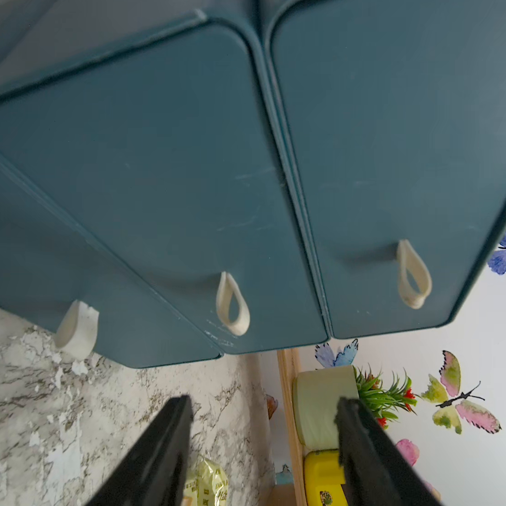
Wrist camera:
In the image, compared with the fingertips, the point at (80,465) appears lower.
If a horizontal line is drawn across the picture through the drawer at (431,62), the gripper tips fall below it.
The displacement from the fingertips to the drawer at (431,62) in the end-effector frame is 36 mm to the right, 90 mm up and 12 mm forward.
